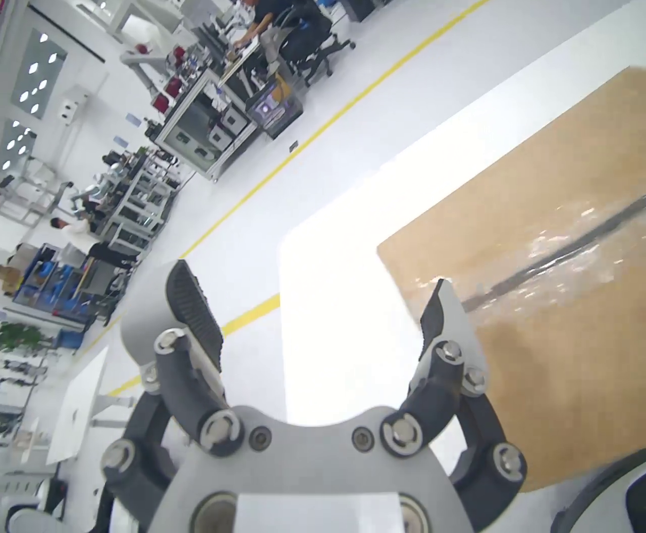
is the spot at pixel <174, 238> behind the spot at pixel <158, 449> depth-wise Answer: Yes
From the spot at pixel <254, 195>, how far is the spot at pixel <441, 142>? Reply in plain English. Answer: Estimated: 7.3 ft.
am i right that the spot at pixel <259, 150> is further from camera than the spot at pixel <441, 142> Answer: Yes
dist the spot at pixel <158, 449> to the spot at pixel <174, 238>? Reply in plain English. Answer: Roughly 13.7 ft.
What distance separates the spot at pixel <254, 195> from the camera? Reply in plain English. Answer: The spot at pixel <254, 195> sits about 8.1 ft away.
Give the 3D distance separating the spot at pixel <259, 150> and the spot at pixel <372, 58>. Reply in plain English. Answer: It's about 5.0 ft.
